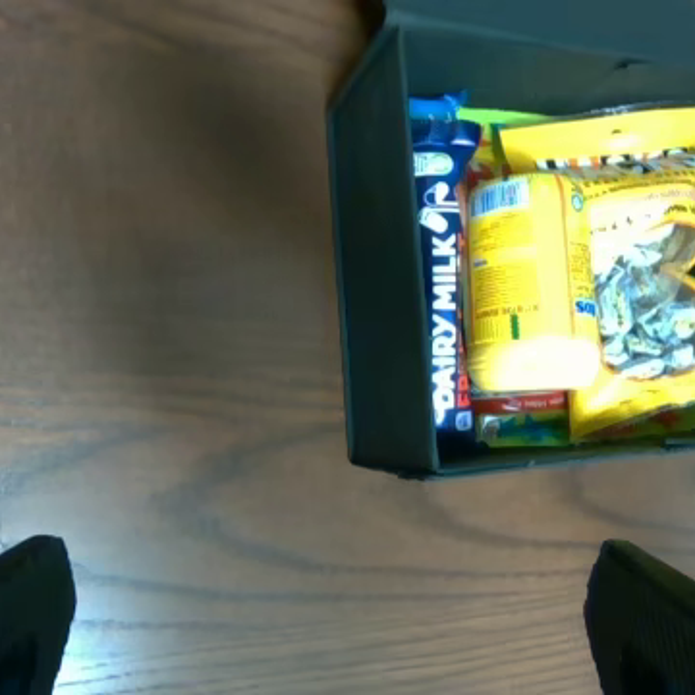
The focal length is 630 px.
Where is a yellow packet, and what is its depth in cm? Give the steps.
Pixel: (688, 348)
Endpoints: (611, 115), (681, 404)
Size in pixels = √((681 - 611)² + (404 - 115)²) = 297 px
Real size ≈ 14.9 cm
Depth = focal length × real size / size in pixels = 630 × 14.9 / 297 = 31.6 cm
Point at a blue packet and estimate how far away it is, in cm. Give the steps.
Pixel: (443, 136)
Endpoints: (443, 97), (466, 438)
Size in pixels = √((466 - 443)² + (438 - 97)²) = 342 px
Real size ≈ 15.7 cm
Depth = focal length × real size / size in pixels = 630 × 15.7 / 342 = 28.9 cm
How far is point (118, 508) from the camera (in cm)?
27.2
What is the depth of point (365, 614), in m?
0.30
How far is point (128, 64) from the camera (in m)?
0.29
